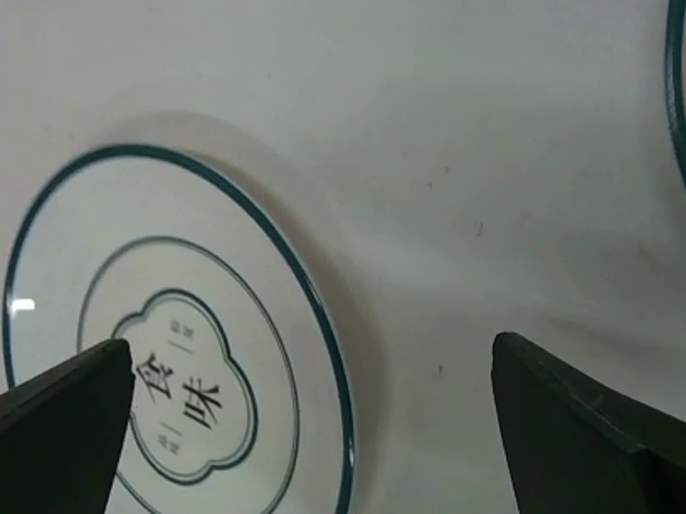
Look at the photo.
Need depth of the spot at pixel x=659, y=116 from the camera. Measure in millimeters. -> The camera is 157 millimeters from the spot at pixel x=659, y=116.
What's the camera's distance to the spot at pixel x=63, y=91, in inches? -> Its depth is about 10.7 inches.
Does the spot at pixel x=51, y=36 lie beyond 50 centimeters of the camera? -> No
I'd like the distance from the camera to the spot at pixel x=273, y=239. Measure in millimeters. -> Estimated at 222 millimeters.
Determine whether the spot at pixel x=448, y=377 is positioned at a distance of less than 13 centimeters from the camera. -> No
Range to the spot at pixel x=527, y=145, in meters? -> Its depth is about 0.175 meters.
